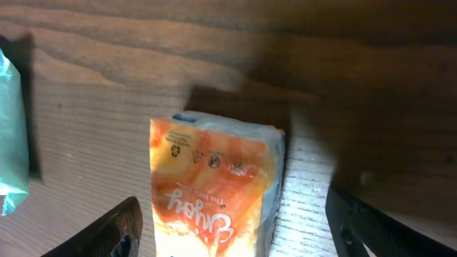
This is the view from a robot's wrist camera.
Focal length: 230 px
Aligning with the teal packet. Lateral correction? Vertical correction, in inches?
6.0 inches to the left, 0.1 inches up

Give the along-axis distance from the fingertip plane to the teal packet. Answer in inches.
2.9 inches

